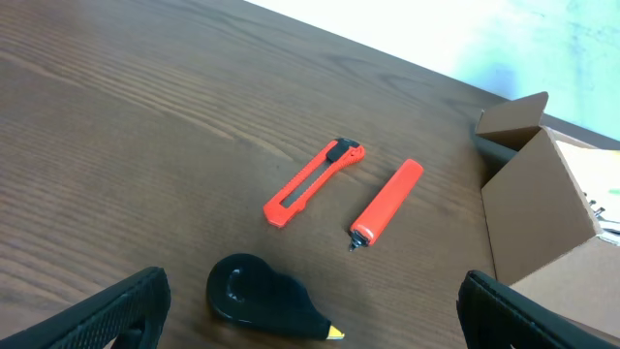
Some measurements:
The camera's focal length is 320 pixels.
Could you work out how far sideways the hand needs to shift to line up with the red marker @ (364, 232)? Measure in centimetres.

Right by 4.2 cm

how far left or right do the fingers have to go to be in line with the red cutter @ (343, 153)
Measure in centimetres.

Right by 3.2 cm

What is the projected distance from the fingertips to the red cutter @ (343, 153) along the approach direction? Measure in centimetres.

23.1 cm

